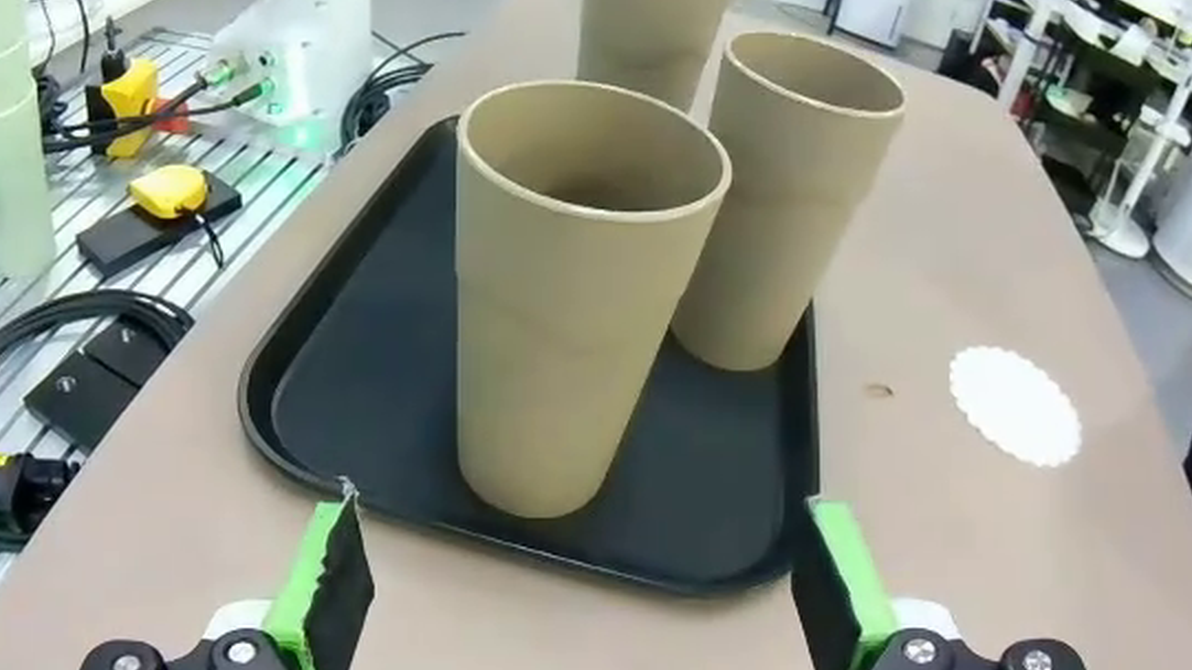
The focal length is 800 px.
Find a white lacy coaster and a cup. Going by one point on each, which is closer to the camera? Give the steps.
White lacy coaster: at (1010, 402), depth ≈ 42.8 cm
Cup: at (578, 276), depth ≈ 22.8 cm
Compare the depths: 22.8 < 42.8
Closer: cup
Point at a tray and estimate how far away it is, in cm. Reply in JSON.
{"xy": [349, 380], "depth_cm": 36.5}
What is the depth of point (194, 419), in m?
0.331
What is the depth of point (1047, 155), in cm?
261.2
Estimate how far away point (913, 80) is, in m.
0.834
